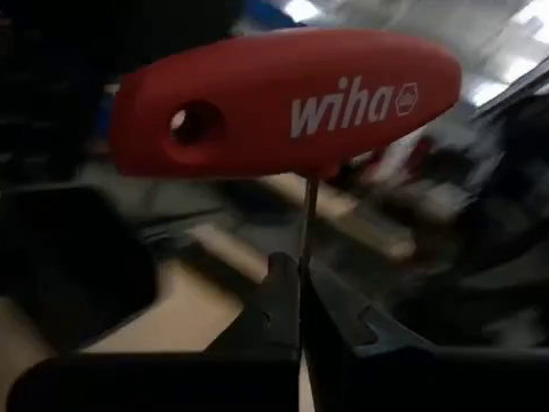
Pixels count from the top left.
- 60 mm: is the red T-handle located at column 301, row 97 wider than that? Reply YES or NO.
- NO
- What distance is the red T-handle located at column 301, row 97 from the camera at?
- approximately 75 mm
